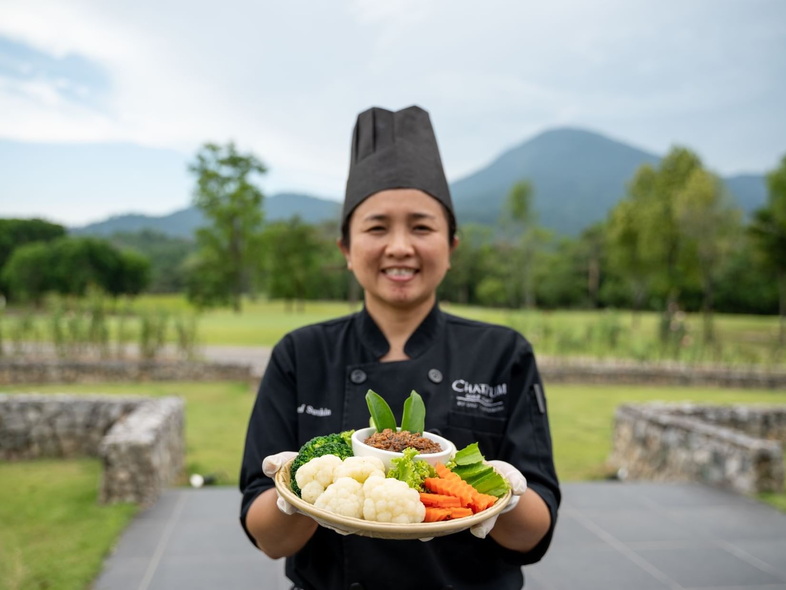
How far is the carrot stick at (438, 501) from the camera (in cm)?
94.6
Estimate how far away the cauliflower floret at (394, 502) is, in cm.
89.0
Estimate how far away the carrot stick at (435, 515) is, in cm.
91.9
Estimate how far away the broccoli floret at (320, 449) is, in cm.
107.9
